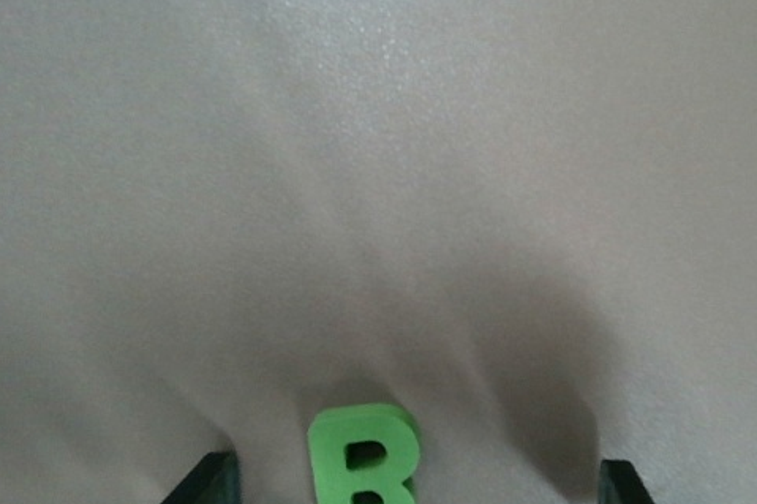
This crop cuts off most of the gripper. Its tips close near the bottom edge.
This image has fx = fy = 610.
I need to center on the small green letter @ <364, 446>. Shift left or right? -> left
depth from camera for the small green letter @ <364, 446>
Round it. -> 15 centimeters
